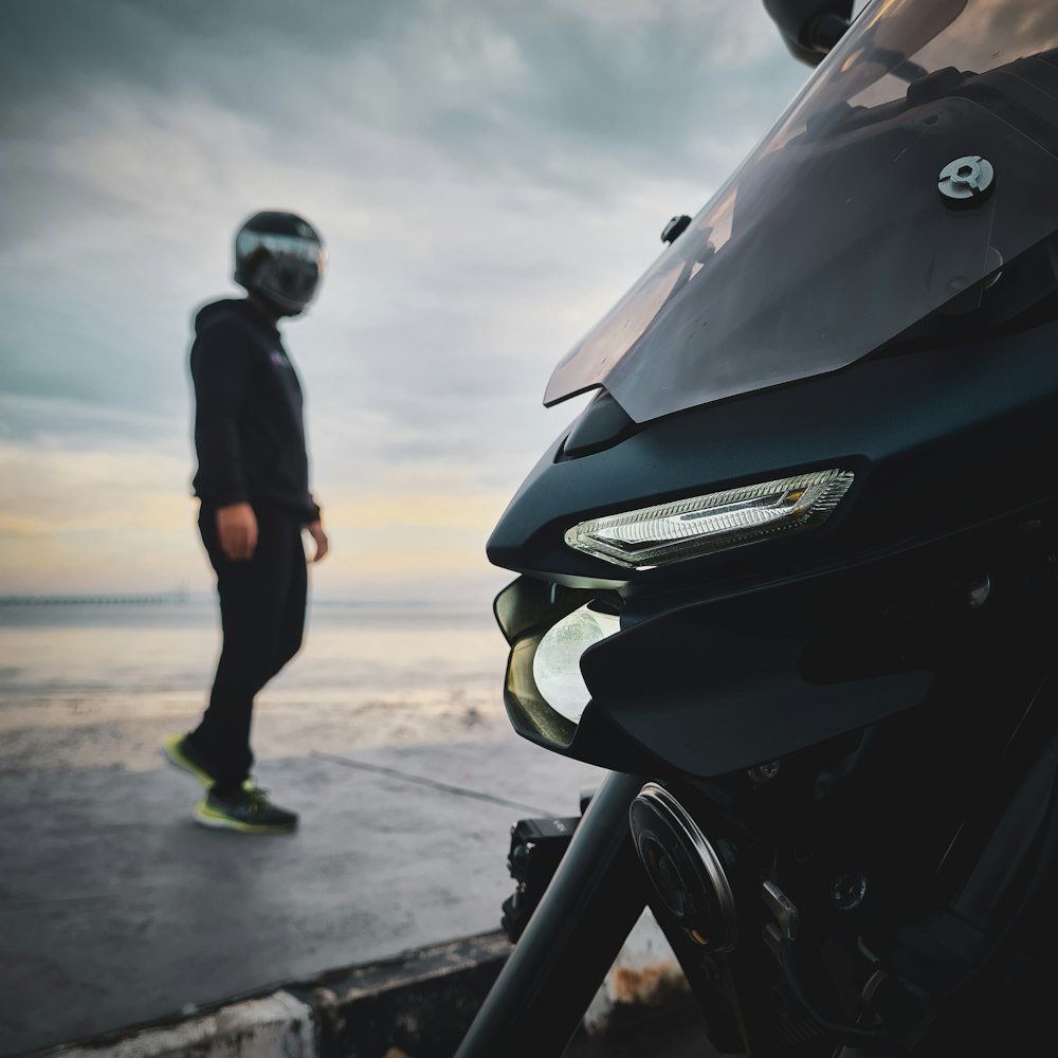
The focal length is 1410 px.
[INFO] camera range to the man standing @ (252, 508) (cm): 397.8
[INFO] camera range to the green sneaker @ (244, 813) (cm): 376.3
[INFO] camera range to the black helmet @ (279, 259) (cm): 412.7
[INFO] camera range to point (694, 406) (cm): 197.0
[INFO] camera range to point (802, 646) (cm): 193.2
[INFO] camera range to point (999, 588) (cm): 193.6
